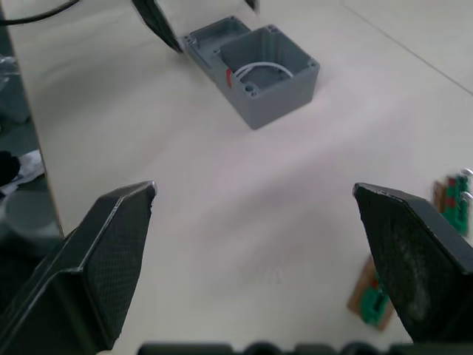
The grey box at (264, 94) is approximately 81 mm in width.
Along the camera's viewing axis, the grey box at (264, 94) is 240 mm out.
